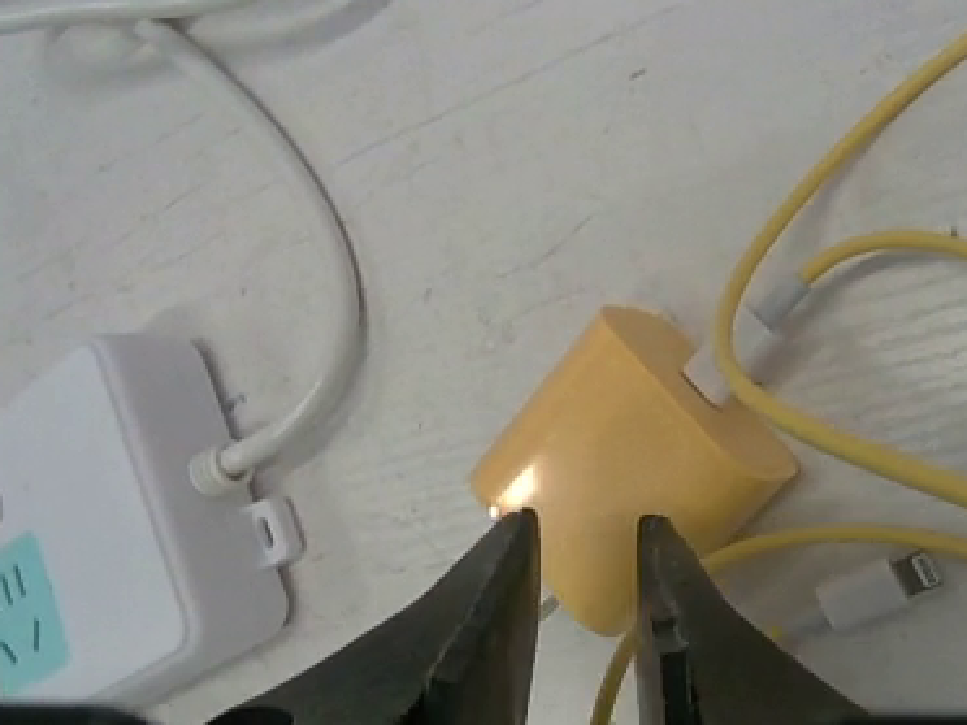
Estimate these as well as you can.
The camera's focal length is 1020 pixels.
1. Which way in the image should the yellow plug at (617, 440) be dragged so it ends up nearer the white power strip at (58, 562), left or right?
left
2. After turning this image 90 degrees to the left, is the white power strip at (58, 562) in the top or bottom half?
bottom
